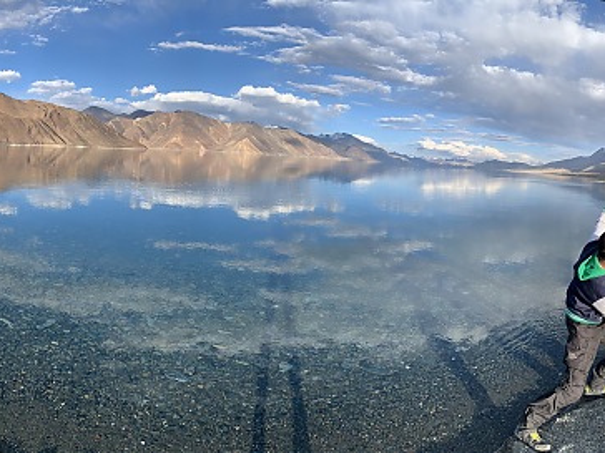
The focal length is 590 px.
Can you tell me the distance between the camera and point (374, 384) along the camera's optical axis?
9.52 m

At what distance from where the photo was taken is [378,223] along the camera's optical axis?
28.9m

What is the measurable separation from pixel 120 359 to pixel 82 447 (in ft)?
8.32

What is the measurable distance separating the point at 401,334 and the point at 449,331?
110cm

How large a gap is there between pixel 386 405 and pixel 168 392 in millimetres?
3195

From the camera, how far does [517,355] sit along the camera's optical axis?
11.2 metres

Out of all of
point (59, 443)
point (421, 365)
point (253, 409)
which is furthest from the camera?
point (421, 365)

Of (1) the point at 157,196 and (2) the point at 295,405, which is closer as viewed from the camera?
(2) the point at 295,405

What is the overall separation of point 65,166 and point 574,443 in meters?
70.9

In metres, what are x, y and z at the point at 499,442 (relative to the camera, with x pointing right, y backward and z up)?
(2.51, -8.21, -2.83)

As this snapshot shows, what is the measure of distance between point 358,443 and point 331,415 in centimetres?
67

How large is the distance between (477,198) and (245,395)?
44836mm

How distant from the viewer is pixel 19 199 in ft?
96.2

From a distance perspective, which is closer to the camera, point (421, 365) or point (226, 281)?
point (421, 365)

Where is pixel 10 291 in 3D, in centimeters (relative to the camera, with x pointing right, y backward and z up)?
(-653, -1225, -146)

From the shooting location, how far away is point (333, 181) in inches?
2672

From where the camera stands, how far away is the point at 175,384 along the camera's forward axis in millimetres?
8735

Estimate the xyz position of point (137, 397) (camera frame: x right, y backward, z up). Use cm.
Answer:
(-240, -819, -248)

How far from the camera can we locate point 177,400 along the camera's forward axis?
8258mm

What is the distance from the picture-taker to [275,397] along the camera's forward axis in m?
8.73

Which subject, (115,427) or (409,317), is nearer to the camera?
(115,427)

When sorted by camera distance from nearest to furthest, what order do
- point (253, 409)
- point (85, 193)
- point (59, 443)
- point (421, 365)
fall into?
point (59, 443)
point (253, 409)
point (421, 365)
point (85, 193)

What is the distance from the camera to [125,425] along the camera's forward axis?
24.5ft
